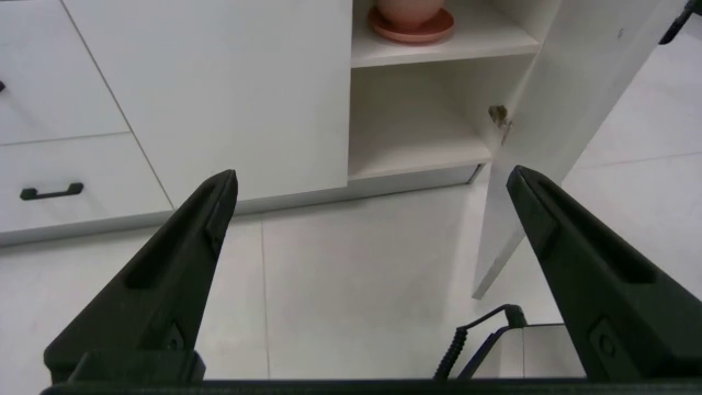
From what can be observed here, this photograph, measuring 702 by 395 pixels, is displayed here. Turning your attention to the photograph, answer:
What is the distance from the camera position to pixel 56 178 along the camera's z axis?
2.226 feet

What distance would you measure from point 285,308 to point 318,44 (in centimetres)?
51.6

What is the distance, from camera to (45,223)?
0.75 meters

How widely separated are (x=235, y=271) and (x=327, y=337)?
257 mm

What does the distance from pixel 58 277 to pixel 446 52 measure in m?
0.94

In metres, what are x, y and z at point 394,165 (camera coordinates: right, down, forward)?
(0.105, -0.096, 0.871)

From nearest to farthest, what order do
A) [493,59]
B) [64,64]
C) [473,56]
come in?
[64,64] < [473,56] < [493,59]

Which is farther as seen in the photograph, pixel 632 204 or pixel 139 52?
pixel 632 204

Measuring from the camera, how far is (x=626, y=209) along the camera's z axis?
98.8 centimetres

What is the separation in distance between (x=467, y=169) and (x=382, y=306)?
0.44 metres

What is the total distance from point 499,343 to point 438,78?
32.64 inches

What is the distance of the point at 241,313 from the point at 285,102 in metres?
0.43

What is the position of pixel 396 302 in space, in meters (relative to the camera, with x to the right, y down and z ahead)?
(0.098, 0.208, 0.776)

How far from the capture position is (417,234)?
0.89 m

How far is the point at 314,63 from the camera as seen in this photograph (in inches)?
24.12

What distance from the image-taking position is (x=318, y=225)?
0.90m

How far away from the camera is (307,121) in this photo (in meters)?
0.69

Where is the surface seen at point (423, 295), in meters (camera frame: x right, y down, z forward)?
(0.159, 0.197, 0.788)

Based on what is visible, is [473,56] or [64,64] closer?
[64,64]

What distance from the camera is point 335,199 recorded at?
94.0cm

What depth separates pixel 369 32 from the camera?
702 mm

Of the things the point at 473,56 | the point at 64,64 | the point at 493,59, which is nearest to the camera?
the point at 64,64
